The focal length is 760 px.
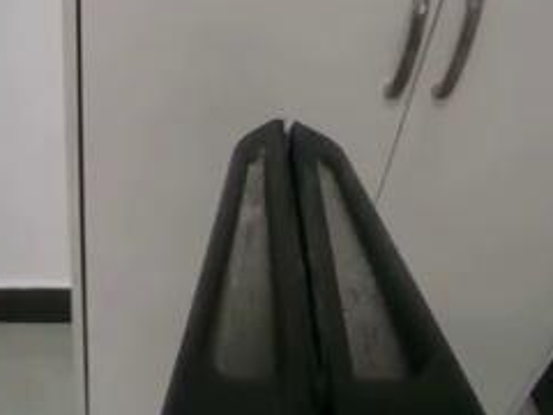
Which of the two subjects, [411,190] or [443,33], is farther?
[411,190]

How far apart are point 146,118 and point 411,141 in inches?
8.47

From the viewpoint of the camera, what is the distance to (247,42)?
0.52 meters

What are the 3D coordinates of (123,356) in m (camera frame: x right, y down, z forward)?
(-0.154, 0.147, 0.748)

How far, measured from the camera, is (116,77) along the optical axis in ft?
1.70

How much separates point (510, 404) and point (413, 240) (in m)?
0.35

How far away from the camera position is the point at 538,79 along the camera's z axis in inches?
23.46

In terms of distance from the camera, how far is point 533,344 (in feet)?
2.81

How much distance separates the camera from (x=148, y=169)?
1.917 feet

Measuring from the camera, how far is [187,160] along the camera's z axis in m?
0.58

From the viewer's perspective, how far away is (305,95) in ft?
1.85

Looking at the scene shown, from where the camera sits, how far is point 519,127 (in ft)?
2.06

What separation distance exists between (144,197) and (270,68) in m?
0.15

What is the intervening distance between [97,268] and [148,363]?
15.5 centimetres

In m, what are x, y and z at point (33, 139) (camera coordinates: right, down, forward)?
(-0.304, -0.085, 0.915)

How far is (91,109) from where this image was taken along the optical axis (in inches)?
20.97

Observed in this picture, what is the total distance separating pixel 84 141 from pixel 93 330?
0.752ft

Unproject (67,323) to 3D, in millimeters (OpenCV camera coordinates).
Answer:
(-322, 177, 1140)

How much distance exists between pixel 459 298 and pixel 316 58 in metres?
0.34
